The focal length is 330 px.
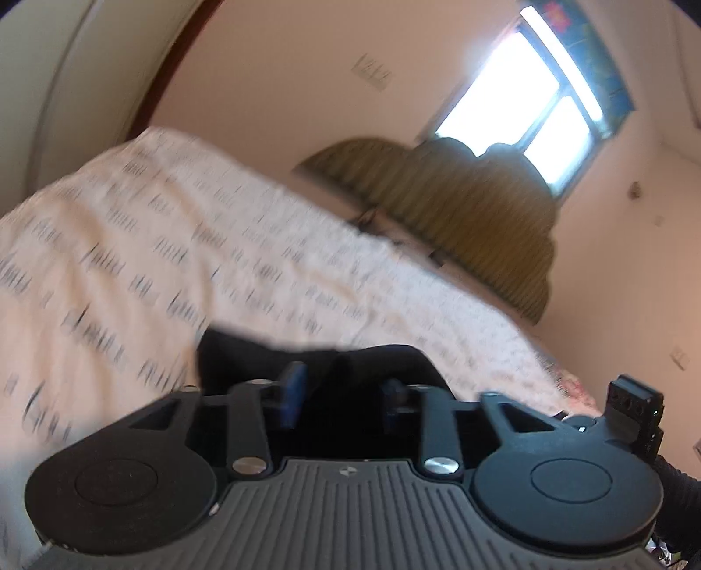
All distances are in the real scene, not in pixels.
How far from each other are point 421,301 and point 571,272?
2298mm

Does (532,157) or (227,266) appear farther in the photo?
(532,157)

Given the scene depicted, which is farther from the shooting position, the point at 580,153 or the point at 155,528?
the point at 580,153

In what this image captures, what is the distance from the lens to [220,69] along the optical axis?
42.52 inches

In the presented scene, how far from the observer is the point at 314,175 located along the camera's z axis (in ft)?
4.736

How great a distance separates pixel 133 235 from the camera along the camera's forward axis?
250 millimetres

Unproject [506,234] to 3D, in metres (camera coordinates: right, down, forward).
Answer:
(0.996, -0.374, 1.815)

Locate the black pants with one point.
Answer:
[386,364]

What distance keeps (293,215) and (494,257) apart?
1674mm

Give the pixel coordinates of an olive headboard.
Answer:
(460, 211)

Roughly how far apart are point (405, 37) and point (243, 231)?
1380 millimetres

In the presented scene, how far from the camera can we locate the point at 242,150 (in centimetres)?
131.4

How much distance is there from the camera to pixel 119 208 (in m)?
0.261

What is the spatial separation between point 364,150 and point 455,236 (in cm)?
72.1

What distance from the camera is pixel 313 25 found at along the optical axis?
1046 millimetres

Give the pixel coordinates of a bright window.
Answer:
(526, 114)

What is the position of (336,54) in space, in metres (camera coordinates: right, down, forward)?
(-0.035, -1.046, 1.146)

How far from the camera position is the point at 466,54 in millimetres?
1217

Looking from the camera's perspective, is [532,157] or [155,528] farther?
[532,157]

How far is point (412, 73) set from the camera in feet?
4.103
